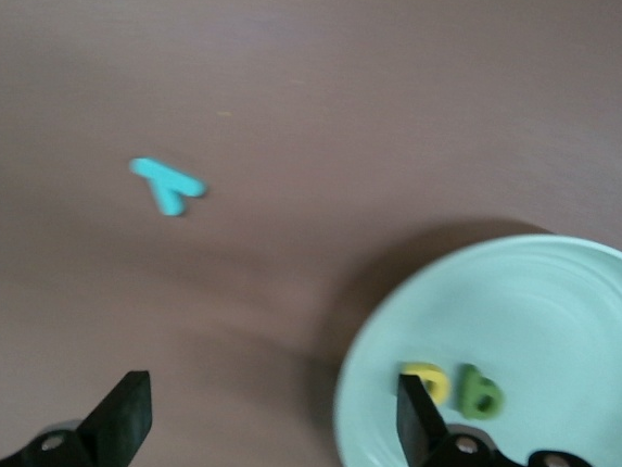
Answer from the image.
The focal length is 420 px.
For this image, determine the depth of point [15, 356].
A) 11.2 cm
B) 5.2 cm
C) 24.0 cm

C

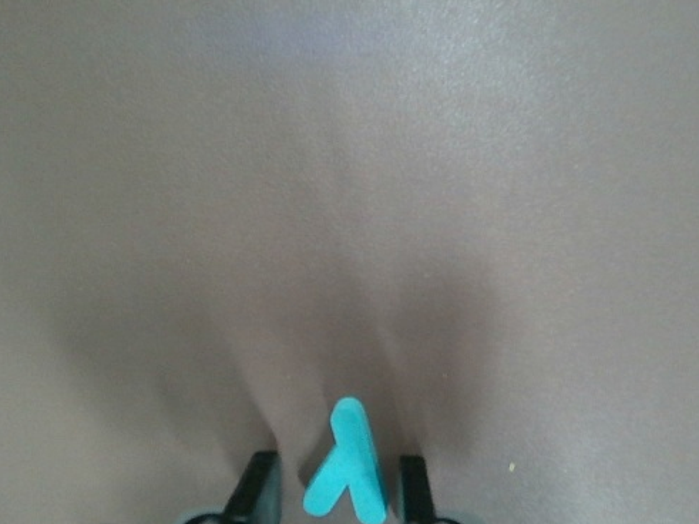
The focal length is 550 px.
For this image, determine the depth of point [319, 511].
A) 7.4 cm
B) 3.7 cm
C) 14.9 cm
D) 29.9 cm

C

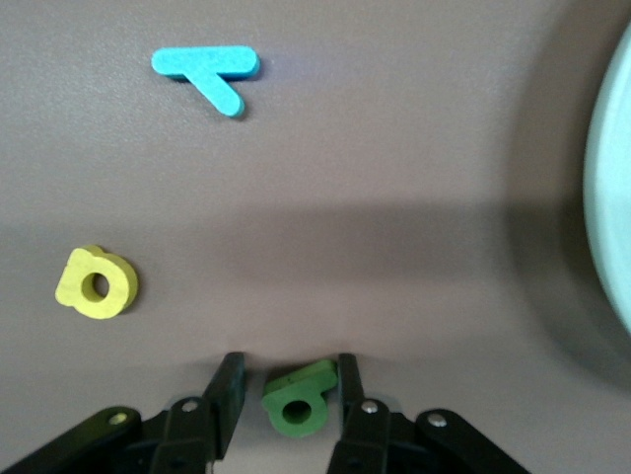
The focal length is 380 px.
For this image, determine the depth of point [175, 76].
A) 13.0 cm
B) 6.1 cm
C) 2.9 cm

A

